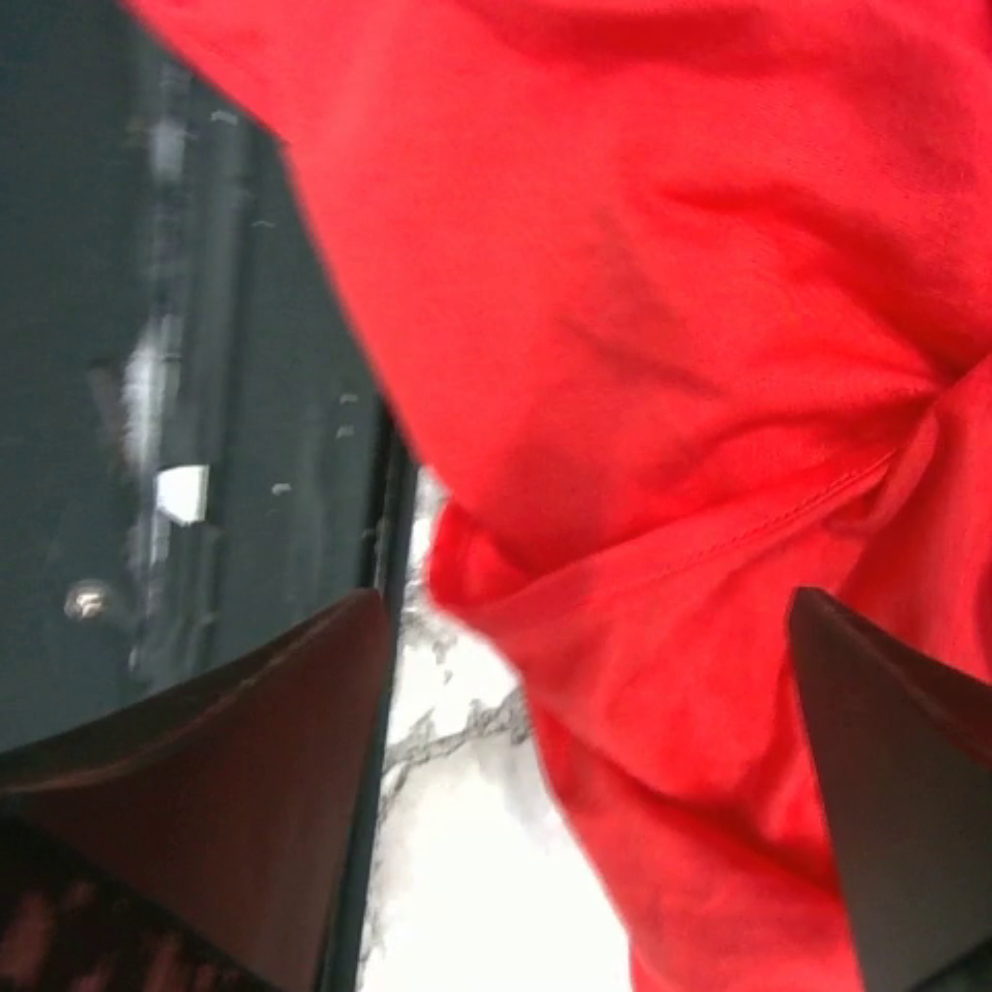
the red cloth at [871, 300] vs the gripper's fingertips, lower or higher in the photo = higher
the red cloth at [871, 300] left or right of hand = right
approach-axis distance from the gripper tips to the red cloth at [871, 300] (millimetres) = 45
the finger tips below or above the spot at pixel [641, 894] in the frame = above
